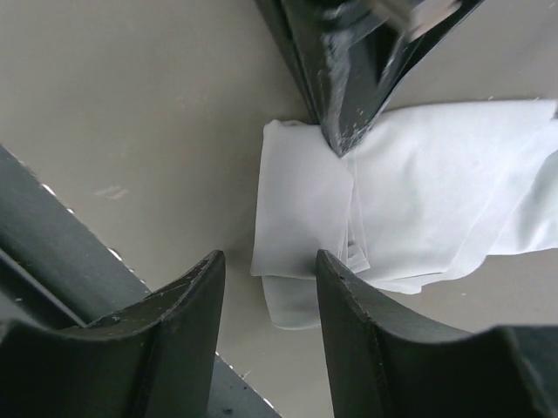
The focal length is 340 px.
- the cloth seen at (448, 185) lateral offset from jaws: Right: 89 mm
- forward reach from fingertips to the cloth seen at (448, 185): 39 mm
